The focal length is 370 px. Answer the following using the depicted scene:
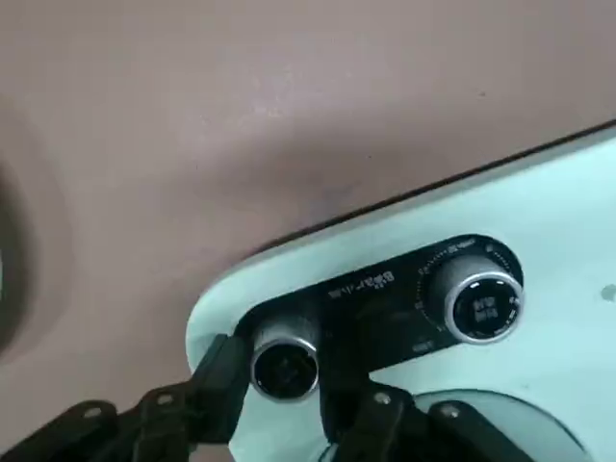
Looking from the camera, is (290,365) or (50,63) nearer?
(290,365)

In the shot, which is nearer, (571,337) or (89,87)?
(571,337)

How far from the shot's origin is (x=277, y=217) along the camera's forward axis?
8.39 inches

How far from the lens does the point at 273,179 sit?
20.8cm

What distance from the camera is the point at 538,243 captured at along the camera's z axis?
0.16m

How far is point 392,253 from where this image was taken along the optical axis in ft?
0.53

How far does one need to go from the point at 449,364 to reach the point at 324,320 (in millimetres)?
63

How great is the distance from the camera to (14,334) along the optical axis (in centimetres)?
23.2

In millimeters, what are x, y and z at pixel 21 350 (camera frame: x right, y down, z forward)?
(-184, 74, 235)

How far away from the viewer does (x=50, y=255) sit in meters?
0.22

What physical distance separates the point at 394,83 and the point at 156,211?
14.9cm

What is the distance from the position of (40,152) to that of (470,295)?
0.23 m

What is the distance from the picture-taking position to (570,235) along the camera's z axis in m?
0.16

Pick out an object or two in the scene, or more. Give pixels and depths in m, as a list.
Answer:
- silver-faced knob [284, 364]: 0.153 m

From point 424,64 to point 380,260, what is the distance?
0.11 meters

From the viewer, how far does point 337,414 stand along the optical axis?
4.29 inches

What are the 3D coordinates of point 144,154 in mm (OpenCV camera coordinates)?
(-92, -44, 204)

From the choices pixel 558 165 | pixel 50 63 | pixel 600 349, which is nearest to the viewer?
pixel 558 165
